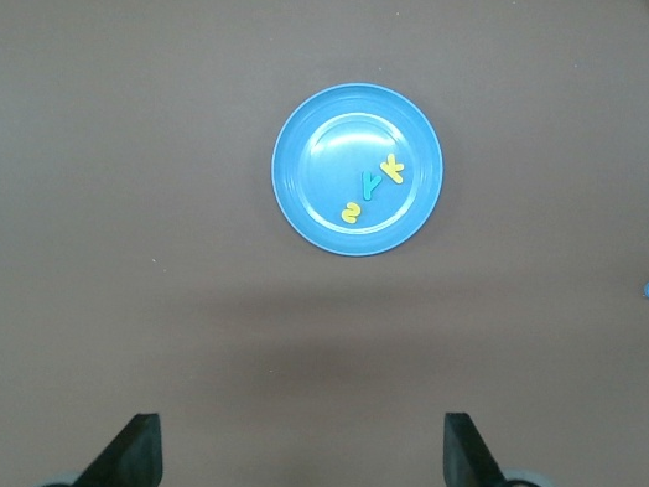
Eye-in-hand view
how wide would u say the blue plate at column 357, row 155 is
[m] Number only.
0.196
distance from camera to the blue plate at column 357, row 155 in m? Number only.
0.567
